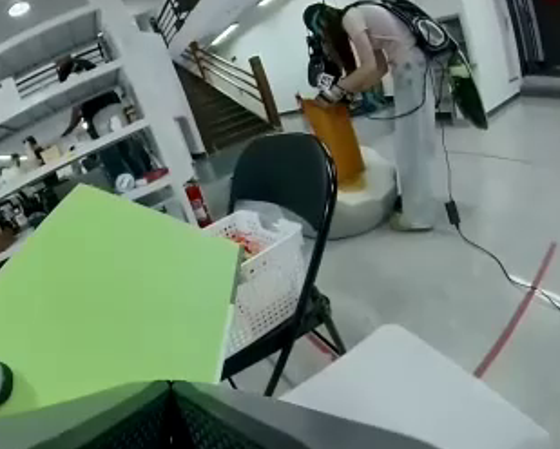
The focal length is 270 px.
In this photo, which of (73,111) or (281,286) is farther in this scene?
(73,111)

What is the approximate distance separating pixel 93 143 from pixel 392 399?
5.994ft

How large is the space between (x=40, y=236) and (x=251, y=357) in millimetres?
565

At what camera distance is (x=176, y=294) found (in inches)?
7.16

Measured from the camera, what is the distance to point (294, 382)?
0.910m

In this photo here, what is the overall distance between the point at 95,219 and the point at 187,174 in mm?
2143

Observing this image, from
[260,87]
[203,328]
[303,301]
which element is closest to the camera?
[203,328]

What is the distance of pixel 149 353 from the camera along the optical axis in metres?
0.142

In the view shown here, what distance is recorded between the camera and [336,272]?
58.16 inches

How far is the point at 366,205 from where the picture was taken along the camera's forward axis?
1.647 meters

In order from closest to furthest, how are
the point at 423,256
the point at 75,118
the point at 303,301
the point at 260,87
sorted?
the point at 303,301 < the point at 423,256 < the point at 75,118 < the point at 260,87

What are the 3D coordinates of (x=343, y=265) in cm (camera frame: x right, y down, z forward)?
(34.0, 21.1, 152.0)

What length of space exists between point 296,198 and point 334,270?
36.03 inches

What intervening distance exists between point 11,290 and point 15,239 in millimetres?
2020

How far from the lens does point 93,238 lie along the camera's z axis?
6.63 inches

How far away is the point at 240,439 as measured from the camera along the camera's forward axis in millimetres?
69

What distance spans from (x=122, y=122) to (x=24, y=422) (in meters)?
2.018

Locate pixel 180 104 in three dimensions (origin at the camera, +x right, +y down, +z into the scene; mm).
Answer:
(-1386, -1862, 3803)

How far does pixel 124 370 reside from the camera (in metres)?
0.126

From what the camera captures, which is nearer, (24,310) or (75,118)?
(24,310)

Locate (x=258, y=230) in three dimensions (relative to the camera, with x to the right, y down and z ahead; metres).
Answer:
(-0.057, 0.017, 0.757)

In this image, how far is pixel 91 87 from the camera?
1.584 m

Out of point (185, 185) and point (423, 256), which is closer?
point (423, 256)
